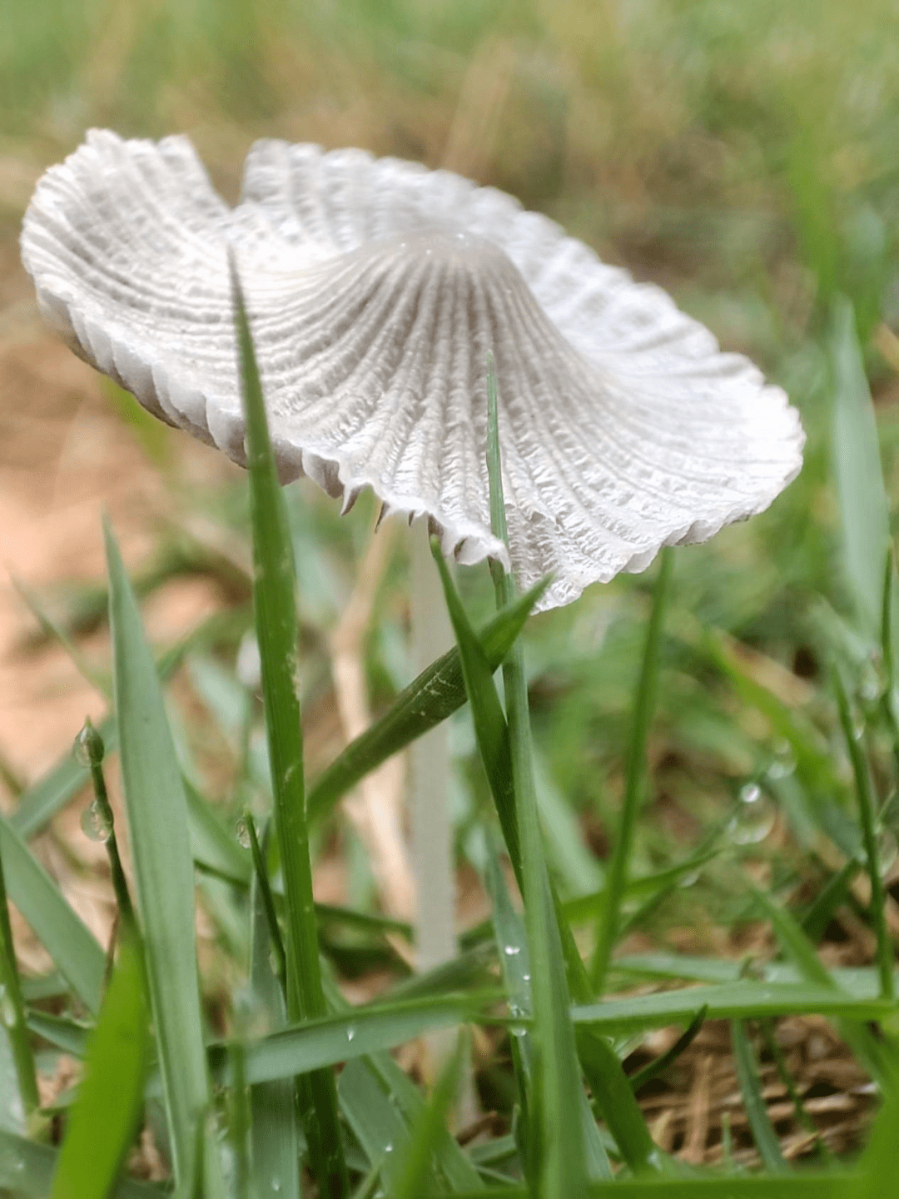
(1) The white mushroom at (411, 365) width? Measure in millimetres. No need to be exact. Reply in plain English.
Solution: The width across the white mushroom at (411, 365) works out to 46mm.
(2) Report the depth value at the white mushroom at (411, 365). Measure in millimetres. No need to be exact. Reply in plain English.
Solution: Along the camera's viewing axis, the white mushroom at (411, 365) is 98mm out.
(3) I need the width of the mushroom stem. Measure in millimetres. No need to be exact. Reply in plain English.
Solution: The physical width of the mushroom stem comes out to 2mm.
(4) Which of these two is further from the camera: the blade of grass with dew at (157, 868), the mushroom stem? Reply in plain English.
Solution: Measured from the camera, the farther of the blade of grass with dew at (157, 868) and the mushroom stem is the mushroom stem.
